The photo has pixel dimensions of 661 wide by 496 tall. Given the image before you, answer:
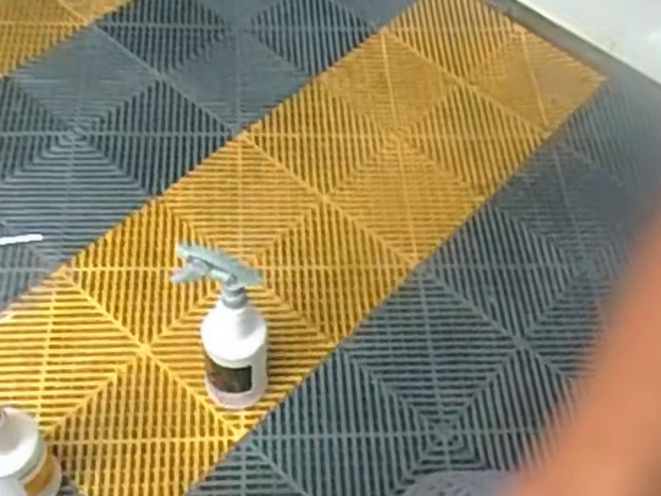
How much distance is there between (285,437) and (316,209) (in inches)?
15.31

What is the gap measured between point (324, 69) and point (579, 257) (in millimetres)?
568

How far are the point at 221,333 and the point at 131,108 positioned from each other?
1.981 feet

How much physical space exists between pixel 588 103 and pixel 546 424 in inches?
24.58

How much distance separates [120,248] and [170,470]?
14.26 inches

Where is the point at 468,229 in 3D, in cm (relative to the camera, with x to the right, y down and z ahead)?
(22.4, -2.9, 137.4)

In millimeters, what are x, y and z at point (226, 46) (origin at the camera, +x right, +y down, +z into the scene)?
(-196, -380, 1594)

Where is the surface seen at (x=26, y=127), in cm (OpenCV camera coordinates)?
(-52.5, -20.8, 145.0)

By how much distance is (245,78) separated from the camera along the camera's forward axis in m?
1.539

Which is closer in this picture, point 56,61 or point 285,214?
point 285,214

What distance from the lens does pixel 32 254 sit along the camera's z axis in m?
1.284

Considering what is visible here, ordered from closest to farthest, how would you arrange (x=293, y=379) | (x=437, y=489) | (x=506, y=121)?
(x=437, y=489) → (x=293, y=379) → (x=506, y=121)

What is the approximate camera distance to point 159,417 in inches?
45.60

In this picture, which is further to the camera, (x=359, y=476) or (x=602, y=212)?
(x=602, y=212)

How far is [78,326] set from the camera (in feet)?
4.031

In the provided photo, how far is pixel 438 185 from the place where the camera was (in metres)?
1.422

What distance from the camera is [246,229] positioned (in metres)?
1.344

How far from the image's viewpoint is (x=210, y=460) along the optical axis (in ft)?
3.692

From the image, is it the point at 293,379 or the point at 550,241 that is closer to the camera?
the point at 293,379

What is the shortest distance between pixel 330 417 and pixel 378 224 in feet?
1.129

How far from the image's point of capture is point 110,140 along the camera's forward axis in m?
1.447

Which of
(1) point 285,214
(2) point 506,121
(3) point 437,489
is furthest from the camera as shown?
(2) point 506,121

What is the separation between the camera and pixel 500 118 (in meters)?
1.504
